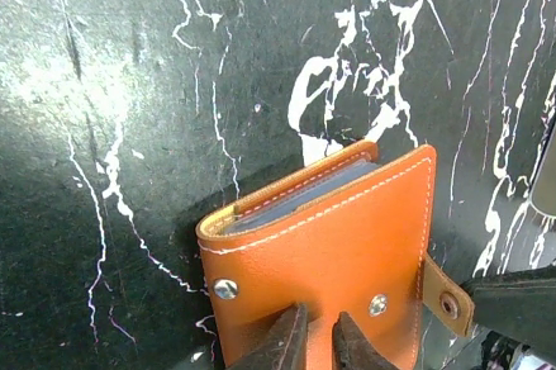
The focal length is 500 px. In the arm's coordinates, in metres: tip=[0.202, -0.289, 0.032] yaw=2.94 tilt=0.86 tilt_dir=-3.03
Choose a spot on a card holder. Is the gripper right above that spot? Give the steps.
Card holder: at (345, 250)
Spot straight below the gripper: (313, 315)
Error right in the image ≈ 0.013 m
Error up in the image ≈ 0.018 m
Image right, in the arm's axes = (cos(yaw), sin(yaw)) = (cos(2.94), sin(2.94)) = (-0.980, 0.200)
Image up, in the arm's axes = (-sin(yaw), cos(yaw)) = (-0.200, -0.980)
Move = error right * image right + error up * image up = 0.013 * (-0.980, 0.200) + 0.018 * (-0.200, -0.980) = (-0.016, -0.015) m
New position = tip + move = (0.202, -0.289) + (-0.016, -0.015) = (0.186, -0.304) m
Length of the move = sqrt((-0.016)^2 + (-0.015)^2) = 0.022 m
Lined up (within 0.02 m)? 0.022 >= 0.02, so no
